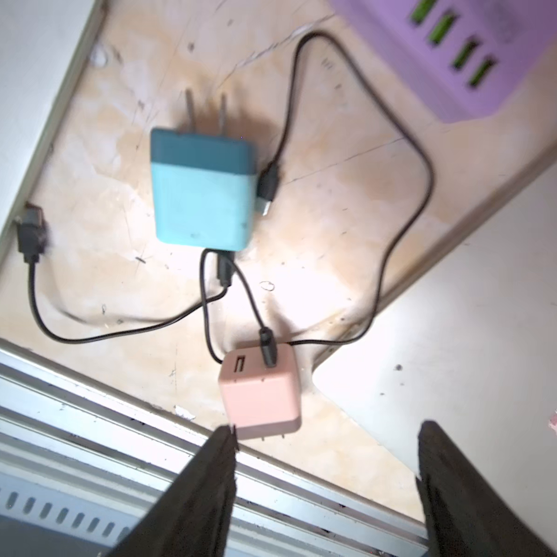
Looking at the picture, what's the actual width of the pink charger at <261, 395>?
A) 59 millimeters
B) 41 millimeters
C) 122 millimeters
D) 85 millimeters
B
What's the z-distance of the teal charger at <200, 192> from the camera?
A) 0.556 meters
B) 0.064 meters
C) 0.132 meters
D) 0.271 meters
C
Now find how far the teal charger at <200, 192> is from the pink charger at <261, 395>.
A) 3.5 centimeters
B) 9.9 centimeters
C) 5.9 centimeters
B
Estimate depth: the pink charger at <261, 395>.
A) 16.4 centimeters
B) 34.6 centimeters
A
